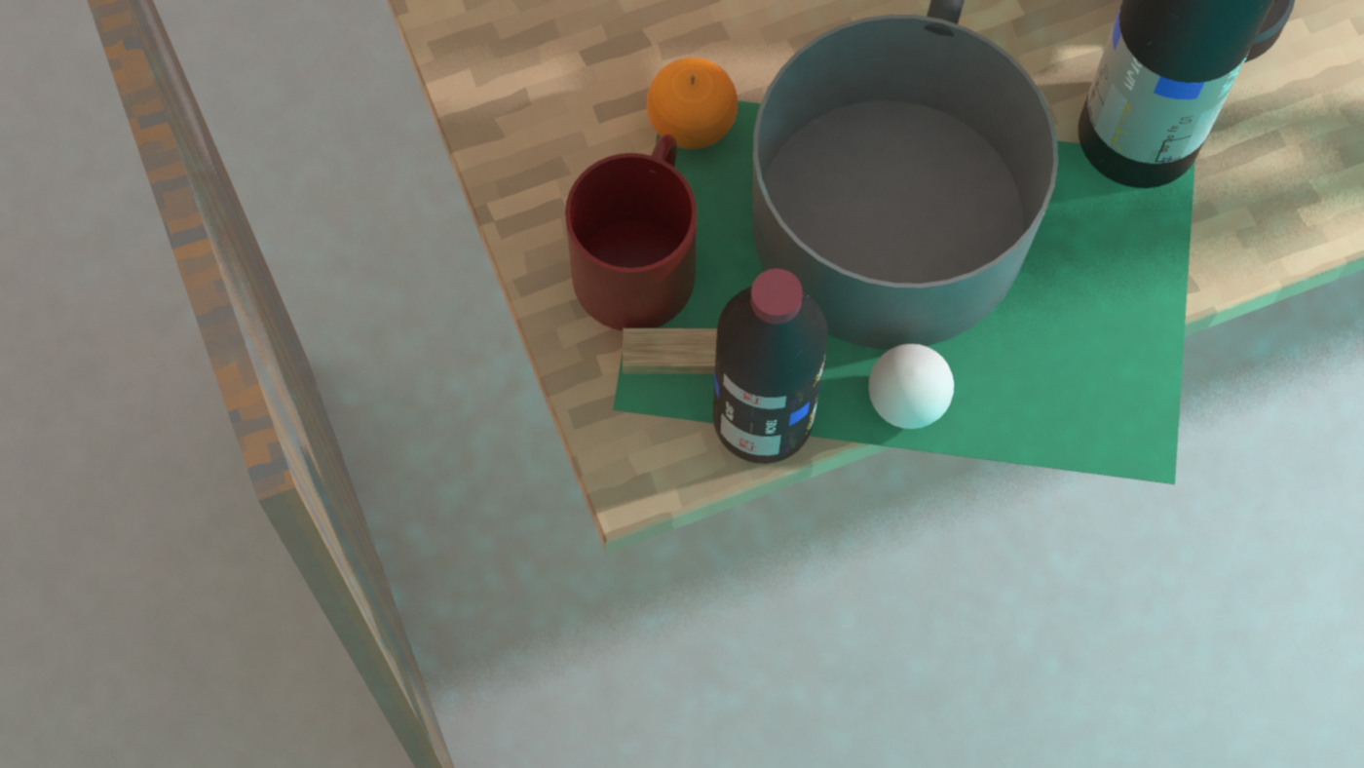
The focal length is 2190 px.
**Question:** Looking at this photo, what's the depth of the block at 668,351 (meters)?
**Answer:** 1.49

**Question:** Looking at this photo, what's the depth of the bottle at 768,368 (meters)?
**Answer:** 1.33

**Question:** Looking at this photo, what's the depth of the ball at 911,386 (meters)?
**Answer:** 1.44

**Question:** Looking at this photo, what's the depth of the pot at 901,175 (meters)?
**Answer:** 1.55

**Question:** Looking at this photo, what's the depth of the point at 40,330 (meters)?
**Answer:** 2.36

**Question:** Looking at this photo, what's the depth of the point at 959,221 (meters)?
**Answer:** 1.54

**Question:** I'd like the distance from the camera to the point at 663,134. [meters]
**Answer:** 1.53

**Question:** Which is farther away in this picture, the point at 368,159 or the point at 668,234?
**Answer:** point at 368,159

